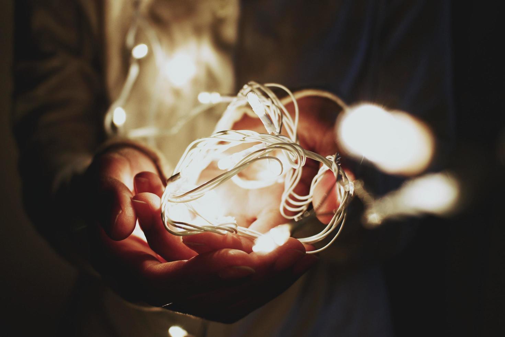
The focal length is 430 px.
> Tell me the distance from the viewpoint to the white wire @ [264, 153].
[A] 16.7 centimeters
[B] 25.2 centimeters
B
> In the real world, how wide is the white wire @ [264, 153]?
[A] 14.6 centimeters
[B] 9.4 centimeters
B
